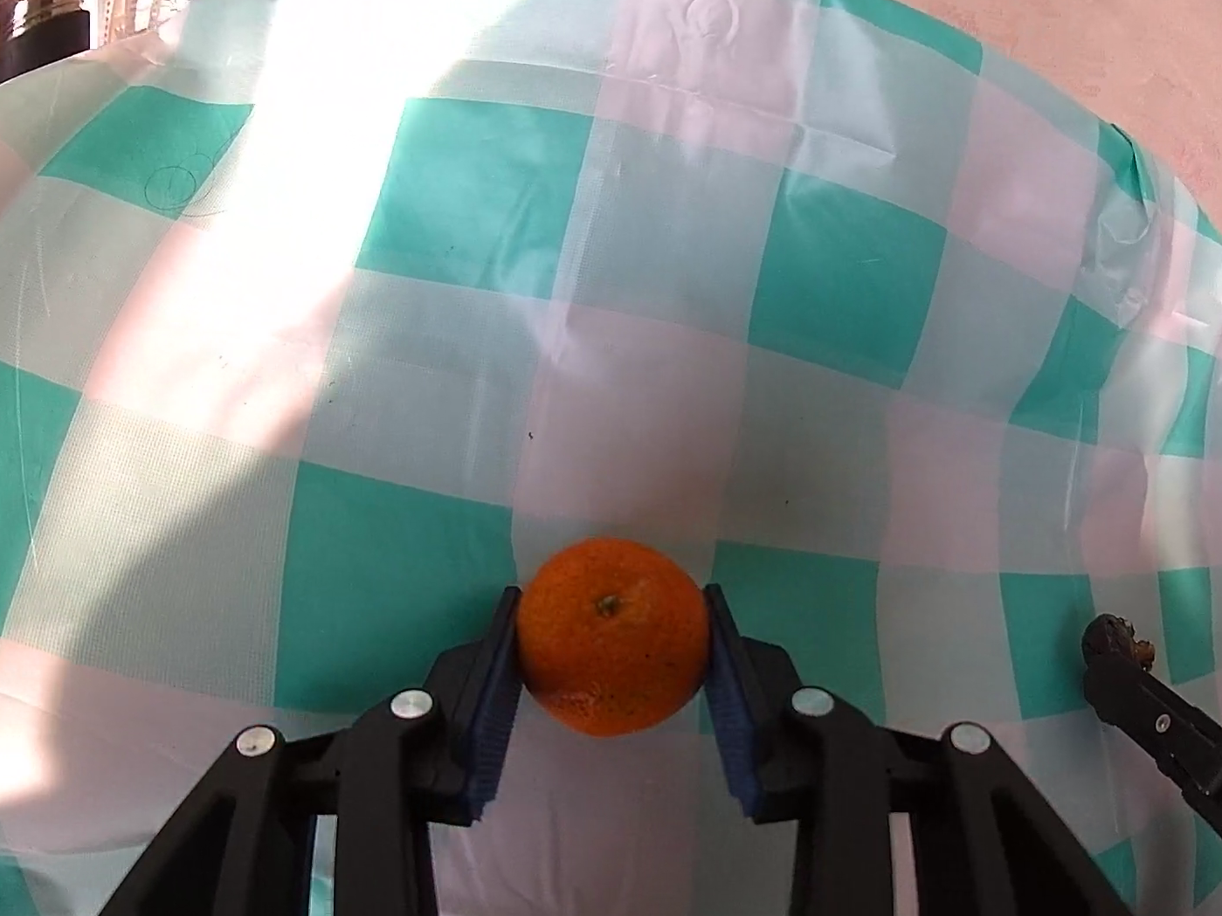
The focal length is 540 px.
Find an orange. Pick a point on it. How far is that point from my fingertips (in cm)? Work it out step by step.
Where the fingertips would meet: pixel (613, 609), depth ≈ 13.1 cm
Orange: pixel (610, 619), depth ≈ 9.0 cm
Forward = object depth - fingertip depth = 9.0 - 13.1 = -4.1 cm
Right of the fingertips ≈ -0.1 cm
Down from the fingertips ≈ -0.9 cm
Total distance = √(forward² + right² + down²) = √((-4.1)² + (-0.1)² + (-0.9)²) = 4.2 cm
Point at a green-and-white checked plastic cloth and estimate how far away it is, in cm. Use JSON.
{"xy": [348, 292], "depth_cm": 12.5}
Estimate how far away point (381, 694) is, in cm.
10.0
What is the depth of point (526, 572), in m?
0.131
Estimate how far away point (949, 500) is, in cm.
15.3
